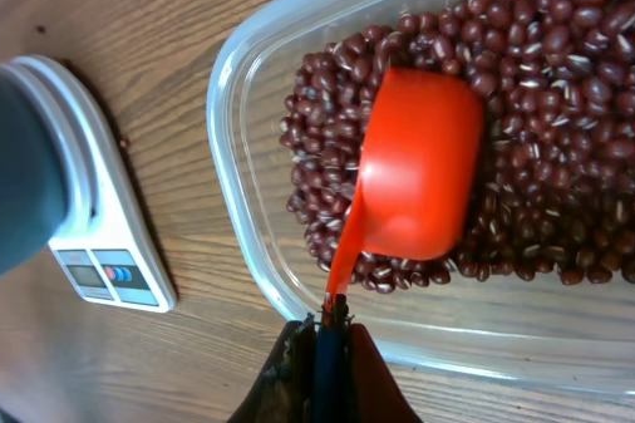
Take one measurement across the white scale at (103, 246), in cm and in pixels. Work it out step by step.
Real size ~ 21.5 cm
Edge pixels: (29, 56), (126, 307)
Apparent size = sqrt((126 - 29)**2 + (307 - 56)**2) = 269 px
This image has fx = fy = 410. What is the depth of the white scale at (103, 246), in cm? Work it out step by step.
Distance = focal length * real size / apparent size = 410 * 21.5 / 269 = 32.8 cm
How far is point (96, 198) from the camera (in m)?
0.307
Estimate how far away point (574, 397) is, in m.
0.180
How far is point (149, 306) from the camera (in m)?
0.338
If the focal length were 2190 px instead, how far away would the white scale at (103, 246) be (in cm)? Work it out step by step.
Distance = focal length * real size / apparent size = 2190 * 21.5 / 269 = 175.0 cm
